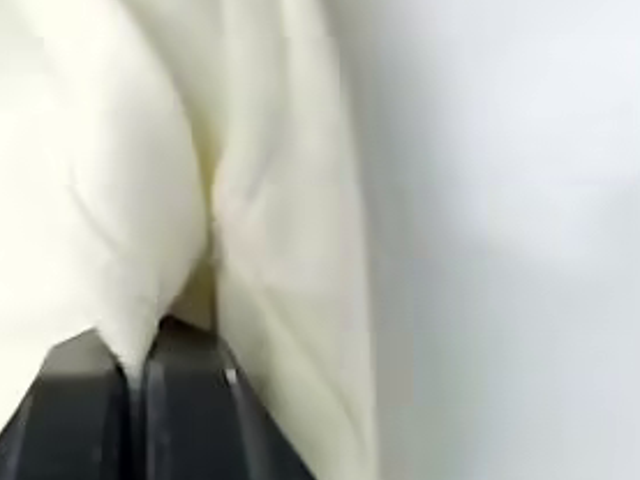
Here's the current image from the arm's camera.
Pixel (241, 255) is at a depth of eighty-six millimetres.
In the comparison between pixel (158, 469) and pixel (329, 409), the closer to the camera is pixel (158, 469).
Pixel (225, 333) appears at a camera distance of eighty-four millimetres.
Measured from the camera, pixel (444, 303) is ninety-six millimetres away.
